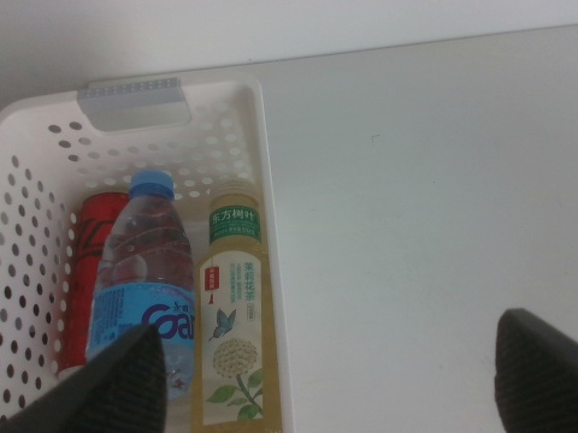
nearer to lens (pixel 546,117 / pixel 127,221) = pixel 127,221
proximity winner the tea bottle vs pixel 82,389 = pixel 82,389
